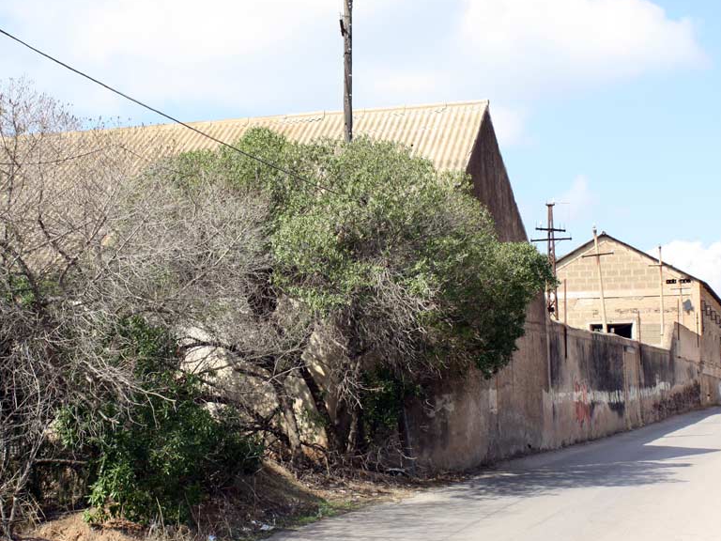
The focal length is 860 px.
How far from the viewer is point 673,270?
177ft

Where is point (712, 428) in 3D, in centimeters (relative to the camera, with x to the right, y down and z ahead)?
(1221, 550, 3028)

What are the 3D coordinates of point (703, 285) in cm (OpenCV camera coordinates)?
(2219, 101, 5646)

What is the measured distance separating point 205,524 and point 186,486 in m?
0.59

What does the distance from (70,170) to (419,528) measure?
637 centimetres

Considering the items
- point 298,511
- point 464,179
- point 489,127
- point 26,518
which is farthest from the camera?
point 489,127

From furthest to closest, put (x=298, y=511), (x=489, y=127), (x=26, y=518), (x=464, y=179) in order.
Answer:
1. (x=489, y=127)
2. (x=464, y=179)
3. (x=298, y=511)
4. (x=26, y=518)

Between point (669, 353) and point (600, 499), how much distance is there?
34.2 m

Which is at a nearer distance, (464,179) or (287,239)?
(287,239)

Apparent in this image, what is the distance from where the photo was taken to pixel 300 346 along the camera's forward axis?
45.3 feet

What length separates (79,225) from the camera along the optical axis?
10.1 meters

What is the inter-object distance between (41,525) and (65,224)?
11.4 feet

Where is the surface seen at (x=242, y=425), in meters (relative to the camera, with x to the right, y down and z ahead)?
(-1.85, 2.42, 13.38)

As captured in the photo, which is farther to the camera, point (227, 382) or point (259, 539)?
point (227, 382)

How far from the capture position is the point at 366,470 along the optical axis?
50.2 ft

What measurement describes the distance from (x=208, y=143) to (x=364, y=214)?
39.9ft

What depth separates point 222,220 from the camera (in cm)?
1279

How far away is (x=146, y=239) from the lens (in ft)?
35.7

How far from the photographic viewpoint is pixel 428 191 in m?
13.2

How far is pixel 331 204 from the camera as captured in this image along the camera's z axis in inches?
508

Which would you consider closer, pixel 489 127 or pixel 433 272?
pixel 433 272

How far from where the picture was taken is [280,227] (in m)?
13.6

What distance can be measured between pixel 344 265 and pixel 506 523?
4253 mm
